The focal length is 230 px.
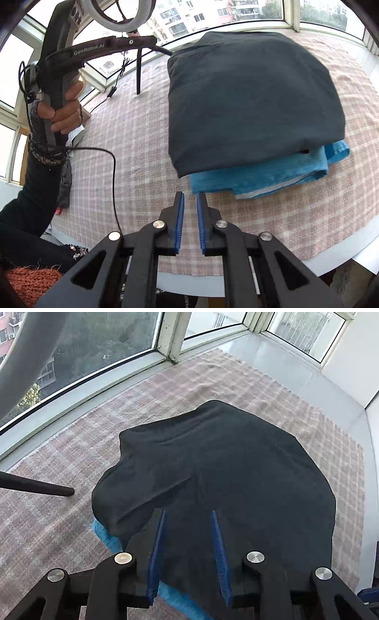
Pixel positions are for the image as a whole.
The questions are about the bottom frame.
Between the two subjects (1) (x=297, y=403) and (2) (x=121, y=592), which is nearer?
(2) (x=121, y=592)

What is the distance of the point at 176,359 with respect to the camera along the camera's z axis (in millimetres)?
533

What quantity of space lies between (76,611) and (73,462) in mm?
284

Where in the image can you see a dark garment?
(219,474)

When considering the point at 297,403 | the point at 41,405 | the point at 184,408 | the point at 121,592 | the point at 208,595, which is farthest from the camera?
the point at 297,403

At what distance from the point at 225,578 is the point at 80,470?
0.954 ft

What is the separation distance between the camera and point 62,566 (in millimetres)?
226

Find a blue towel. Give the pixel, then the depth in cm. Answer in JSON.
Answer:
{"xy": [182, 604], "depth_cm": 20.4}

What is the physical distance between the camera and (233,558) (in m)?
0.08

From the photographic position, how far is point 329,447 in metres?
0.53

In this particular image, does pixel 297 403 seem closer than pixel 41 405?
No

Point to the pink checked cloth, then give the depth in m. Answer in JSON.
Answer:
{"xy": [54, 529], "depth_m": 0.247}

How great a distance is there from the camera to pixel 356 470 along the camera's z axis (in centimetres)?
51.9

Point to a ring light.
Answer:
[20, 349]

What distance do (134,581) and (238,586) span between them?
0.04 meters

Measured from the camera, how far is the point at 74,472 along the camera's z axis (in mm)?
299

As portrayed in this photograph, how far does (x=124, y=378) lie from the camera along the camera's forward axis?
1.429 feet

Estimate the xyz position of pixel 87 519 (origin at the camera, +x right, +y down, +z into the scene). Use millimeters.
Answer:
(-133, 71, 270)

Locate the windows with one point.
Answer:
[105,316]

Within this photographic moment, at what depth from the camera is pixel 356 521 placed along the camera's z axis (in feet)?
1.34

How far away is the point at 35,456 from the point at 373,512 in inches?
29.85

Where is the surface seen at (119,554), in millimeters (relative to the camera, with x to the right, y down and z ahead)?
(-26, 33, 77)
